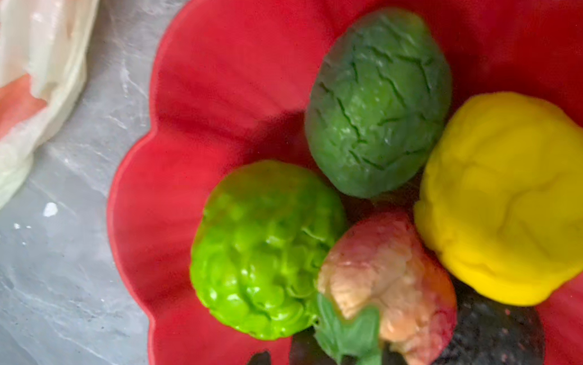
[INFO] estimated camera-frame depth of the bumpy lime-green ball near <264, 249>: 15 centimetres.
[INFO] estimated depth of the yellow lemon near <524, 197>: 11 centimetres.
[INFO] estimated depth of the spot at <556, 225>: 11 centimetres.
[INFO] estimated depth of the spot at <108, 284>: 27 centimetres.
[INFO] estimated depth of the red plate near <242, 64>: 17 centimetres.
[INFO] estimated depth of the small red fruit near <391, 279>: 12 centimetres.
